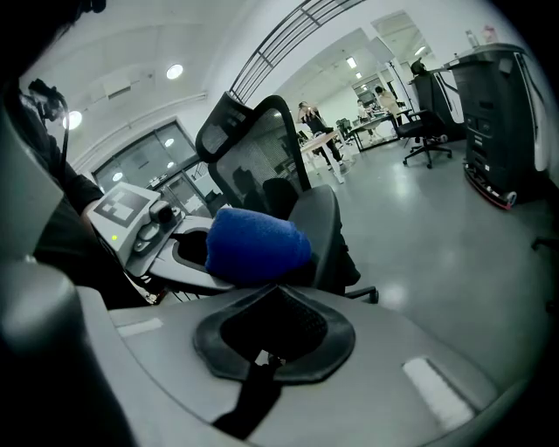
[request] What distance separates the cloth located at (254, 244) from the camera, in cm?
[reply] 9.4 centimetres.
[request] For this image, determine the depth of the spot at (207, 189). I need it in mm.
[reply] 4299 millimetres.
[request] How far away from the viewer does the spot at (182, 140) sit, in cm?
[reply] 372.6 centimetres.
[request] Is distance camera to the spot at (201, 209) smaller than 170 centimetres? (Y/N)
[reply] N.
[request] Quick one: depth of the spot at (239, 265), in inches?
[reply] 3.9 inches.
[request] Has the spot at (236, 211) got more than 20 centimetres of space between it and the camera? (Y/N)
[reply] N.
